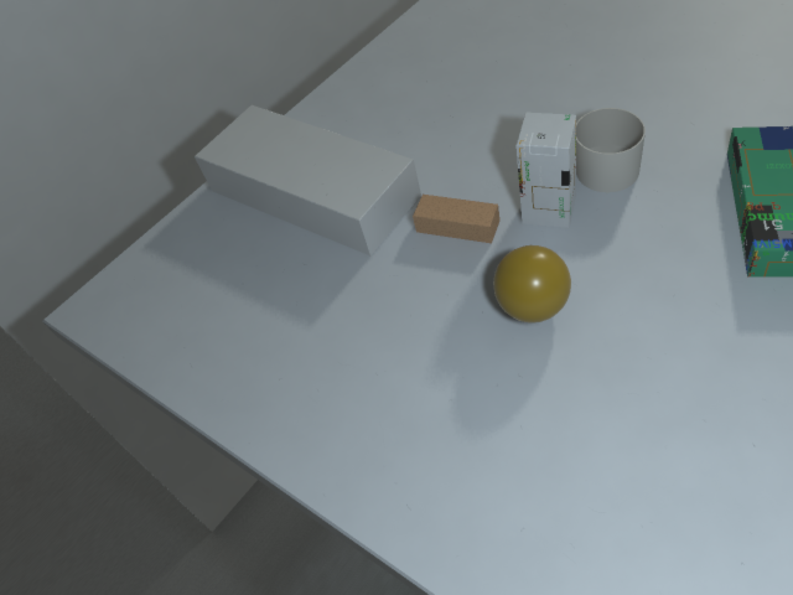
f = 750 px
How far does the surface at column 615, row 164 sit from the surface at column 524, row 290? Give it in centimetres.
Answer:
18.5 cm
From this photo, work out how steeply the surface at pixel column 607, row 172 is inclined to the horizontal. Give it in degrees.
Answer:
88°
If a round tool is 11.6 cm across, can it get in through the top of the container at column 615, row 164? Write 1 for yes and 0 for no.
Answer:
0
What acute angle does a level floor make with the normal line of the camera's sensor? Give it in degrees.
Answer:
50°
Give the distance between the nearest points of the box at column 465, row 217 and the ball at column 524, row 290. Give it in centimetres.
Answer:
5.4 cm
